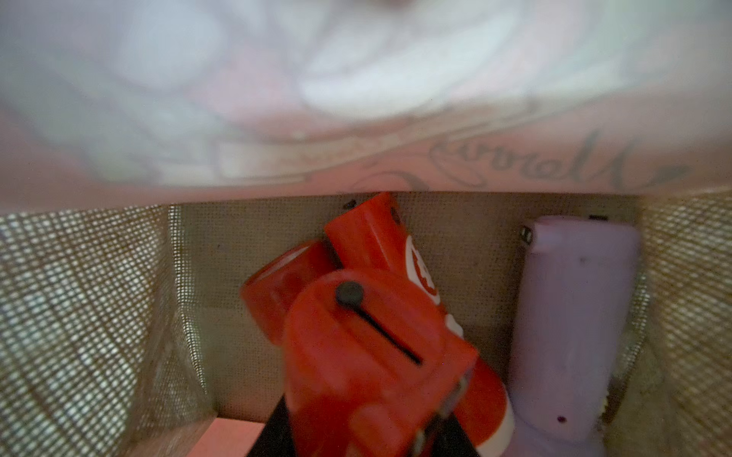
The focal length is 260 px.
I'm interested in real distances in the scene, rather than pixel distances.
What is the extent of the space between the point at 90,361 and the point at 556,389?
178 mm

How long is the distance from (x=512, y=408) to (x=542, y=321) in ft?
0.14

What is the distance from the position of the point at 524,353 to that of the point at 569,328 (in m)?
0.02

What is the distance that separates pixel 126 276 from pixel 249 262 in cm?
5.2

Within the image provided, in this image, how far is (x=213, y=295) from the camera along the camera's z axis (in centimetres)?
15.4

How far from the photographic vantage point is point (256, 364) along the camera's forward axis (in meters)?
0.16

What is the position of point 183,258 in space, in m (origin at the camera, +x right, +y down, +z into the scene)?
(-0.105, 0.014, 0.152)

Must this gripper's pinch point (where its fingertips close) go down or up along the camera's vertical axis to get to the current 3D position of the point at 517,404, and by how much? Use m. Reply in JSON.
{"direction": "down", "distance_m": 0.022}

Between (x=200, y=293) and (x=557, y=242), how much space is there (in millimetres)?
187

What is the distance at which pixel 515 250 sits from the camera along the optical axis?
0.12 m

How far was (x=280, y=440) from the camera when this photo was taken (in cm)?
6.3

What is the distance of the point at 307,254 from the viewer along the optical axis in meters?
0.12

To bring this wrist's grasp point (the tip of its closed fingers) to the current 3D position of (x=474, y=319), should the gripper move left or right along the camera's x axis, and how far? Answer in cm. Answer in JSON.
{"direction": "right", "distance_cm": 5.8}

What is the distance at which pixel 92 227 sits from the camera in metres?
0.10

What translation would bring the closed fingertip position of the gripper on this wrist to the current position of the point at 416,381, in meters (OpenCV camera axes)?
(0.013, -0.017, -0.033)

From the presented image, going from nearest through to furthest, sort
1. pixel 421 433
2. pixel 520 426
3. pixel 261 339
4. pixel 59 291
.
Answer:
1. pixel 421 433
2. pixel 59 291
3. pixel 520 426
4. pixel 261 339

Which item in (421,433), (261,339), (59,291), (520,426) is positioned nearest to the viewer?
(421,433)

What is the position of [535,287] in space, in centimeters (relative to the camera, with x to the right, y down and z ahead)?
(7.5, 2.2, 11.0)

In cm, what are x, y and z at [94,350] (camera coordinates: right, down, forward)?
(-9.6, 3.9, 9.1)

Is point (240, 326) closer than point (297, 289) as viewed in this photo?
No

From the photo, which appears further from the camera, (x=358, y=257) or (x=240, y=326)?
(x=240, y=326)

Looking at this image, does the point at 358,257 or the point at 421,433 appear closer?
the point at 421,433

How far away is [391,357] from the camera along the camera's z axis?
0.07 m

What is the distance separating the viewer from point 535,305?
110 millimetres

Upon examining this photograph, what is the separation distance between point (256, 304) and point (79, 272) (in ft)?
0.20

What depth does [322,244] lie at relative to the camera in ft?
0.42

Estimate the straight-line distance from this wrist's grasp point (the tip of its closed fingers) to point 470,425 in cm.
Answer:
5.3
